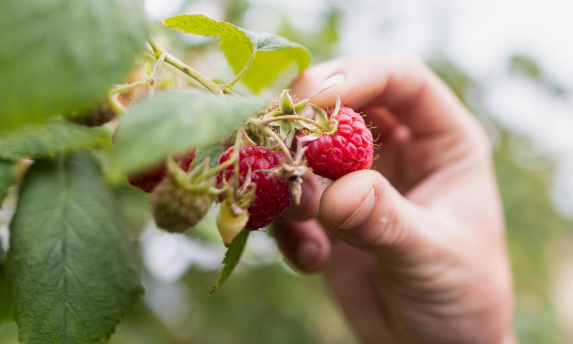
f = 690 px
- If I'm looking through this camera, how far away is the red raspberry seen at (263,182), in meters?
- 0.198 m.
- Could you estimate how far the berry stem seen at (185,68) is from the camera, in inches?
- 7.8 in.
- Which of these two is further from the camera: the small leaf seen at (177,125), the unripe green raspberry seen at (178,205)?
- The unripe green raspberry.
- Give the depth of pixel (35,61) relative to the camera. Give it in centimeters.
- 14.5 cm.
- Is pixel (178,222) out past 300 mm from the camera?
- No.
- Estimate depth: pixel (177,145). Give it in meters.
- 0.147 m.
